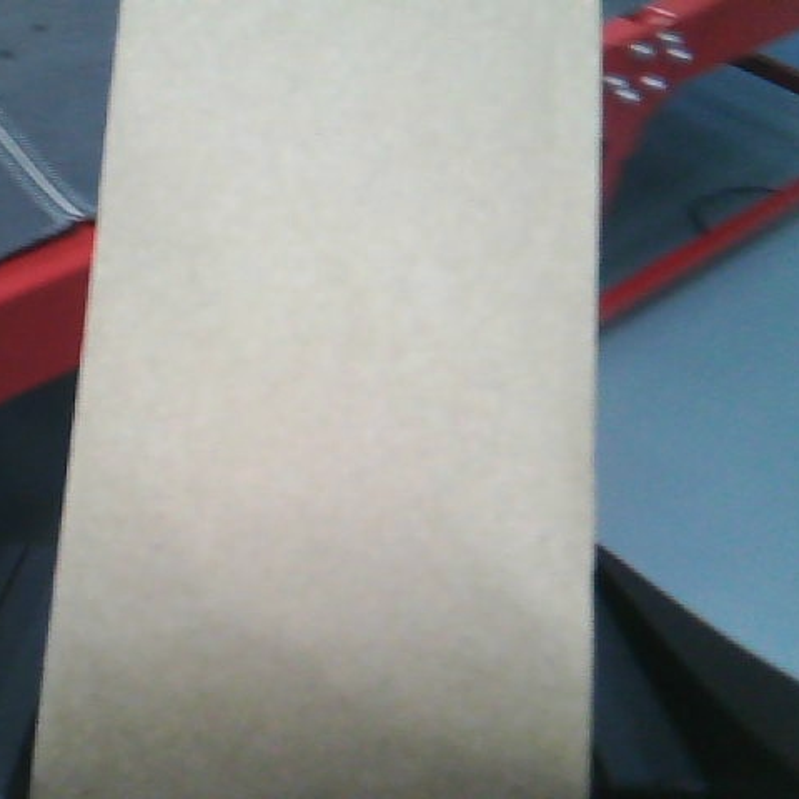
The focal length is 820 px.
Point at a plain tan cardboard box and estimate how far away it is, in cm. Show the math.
Position in the image: (338, 418)
Endpoints: (78, 395), (594, 404)
Size in pixels = sqrt((594 - 78)^2 + (404 - 395)^2) = 516 px
Physical size: about 5.2 cm
Distance from the camera = focal length * physical size / size in pixels = 820 * 5.2 / 516 = 8.3 cm
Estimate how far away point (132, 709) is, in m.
0.077
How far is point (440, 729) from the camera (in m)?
0.076
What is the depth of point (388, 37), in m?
0.091
